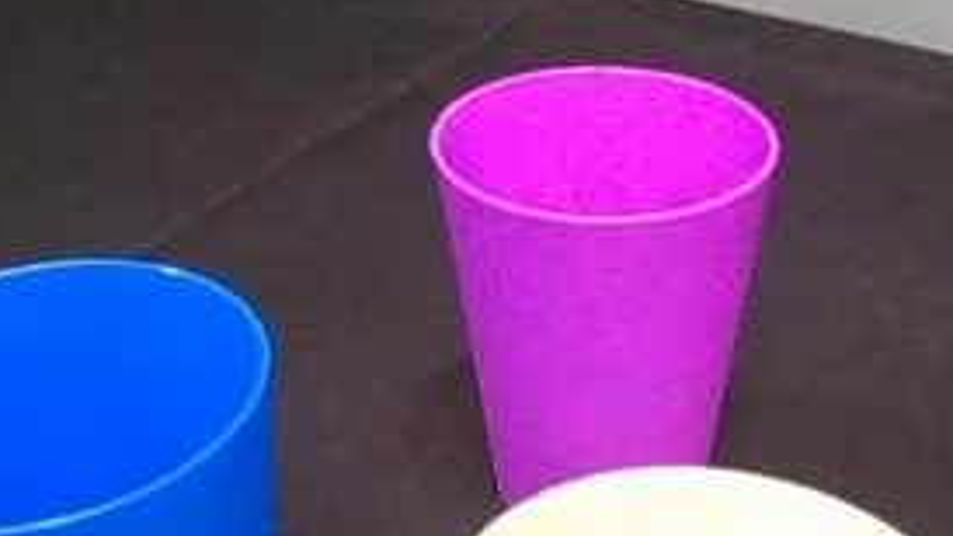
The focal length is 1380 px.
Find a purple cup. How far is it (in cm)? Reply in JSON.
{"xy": [599, 342], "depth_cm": 24.4}
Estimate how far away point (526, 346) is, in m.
0.25
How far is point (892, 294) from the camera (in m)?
0.36
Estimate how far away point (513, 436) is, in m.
0.27
